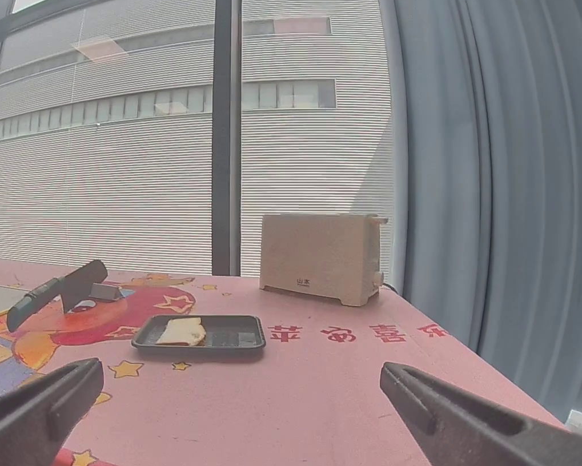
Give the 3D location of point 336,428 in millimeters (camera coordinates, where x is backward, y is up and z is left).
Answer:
(-215, -156, -40)

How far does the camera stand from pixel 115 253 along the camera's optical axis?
3.370ft

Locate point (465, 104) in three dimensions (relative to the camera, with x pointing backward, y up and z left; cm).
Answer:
(-69.7, 33.0, -46.8)

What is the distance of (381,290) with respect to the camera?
61.3 cm

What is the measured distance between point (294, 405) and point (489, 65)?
3.044ft

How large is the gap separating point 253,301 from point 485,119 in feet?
2.462

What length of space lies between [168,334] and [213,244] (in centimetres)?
67.8

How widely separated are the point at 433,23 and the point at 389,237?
0.646 meters

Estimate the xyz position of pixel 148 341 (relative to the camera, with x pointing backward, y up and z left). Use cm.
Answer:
(-30.7, -12.7, 16.0)

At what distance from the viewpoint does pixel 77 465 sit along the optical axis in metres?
0.130

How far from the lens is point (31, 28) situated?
923mm

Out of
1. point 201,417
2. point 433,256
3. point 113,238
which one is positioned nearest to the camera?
point 201,417

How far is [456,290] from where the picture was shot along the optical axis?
0.713 m

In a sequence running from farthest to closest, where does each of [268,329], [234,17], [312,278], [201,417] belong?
[234,17] → [312,278] → [268,329] → [201,417]

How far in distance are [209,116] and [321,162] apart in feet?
1.411

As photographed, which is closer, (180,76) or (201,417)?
(201,417)

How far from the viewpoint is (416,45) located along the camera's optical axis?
0.751 m

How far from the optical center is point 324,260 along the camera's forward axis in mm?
567

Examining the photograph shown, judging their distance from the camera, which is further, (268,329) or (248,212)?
(248,212)

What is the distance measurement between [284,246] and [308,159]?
0.487 meters

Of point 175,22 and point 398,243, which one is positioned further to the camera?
point 175,22

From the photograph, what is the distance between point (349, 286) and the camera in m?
0.541

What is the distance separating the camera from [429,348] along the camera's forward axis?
0.352 m
